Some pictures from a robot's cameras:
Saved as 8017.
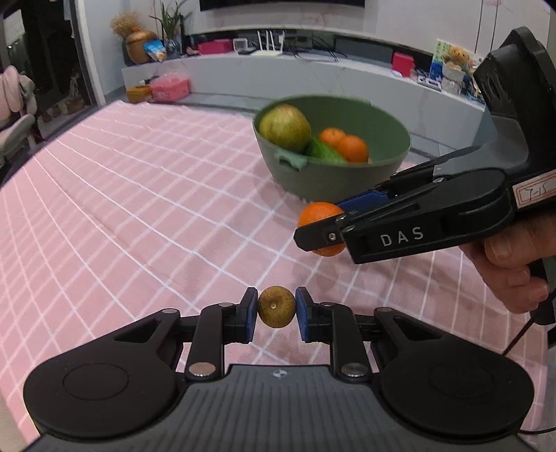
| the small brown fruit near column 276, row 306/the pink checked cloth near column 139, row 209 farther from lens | The pink checked cloth |
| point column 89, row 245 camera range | 28.4 cm |
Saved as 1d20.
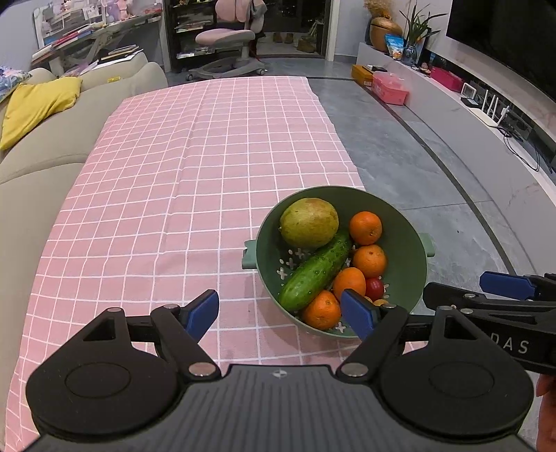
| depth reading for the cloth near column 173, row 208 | 43.1 cm |
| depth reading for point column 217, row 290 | 34.1 cm |
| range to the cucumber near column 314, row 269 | 29.3 cm |
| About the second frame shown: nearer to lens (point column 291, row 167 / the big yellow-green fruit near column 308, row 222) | The big yellow-green fruit near column 308, row 222 |
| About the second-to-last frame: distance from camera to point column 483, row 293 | 23.0 cm |
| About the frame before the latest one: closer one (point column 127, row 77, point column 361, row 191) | Point column 361, row 191 |
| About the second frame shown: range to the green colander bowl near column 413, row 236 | 30.1 cm |
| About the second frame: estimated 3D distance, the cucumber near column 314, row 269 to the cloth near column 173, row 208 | 27.8 cm |
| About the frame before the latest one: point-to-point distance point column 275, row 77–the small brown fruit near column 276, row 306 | 171.5 cm |
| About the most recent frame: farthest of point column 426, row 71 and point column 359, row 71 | Point column 359, row 71 |
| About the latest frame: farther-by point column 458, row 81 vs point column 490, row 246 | 40.5 cm |
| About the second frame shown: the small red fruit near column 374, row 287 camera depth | 32.0 cm |
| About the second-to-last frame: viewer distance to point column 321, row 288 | 24.6 cm |
